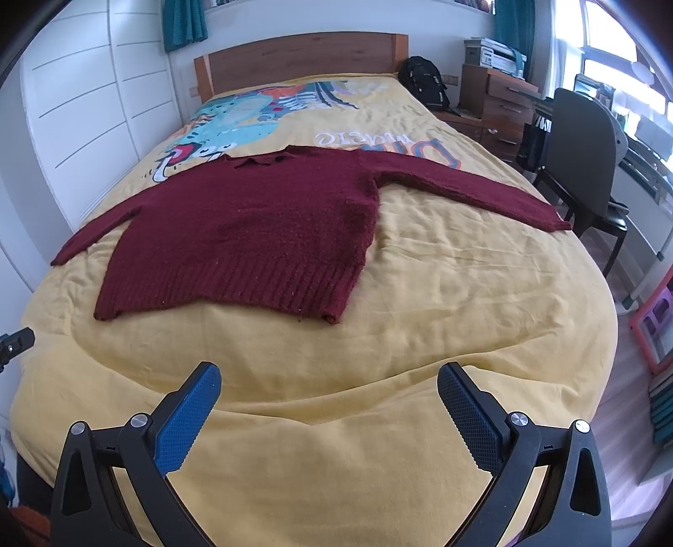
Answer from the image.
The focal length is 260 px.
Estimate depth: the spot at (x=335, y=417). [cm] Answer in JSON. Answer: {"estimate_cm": 22}
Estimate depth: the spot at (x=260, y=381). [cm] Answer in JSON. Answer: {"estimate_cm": 24}
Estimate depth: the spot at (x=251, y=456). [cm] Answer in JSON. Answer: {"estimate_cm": 17}
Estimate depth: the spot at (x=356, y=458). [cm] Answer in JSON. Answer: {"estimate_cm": 17}
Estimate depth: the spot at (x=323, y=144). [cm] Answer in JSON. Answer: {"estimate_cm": 62}
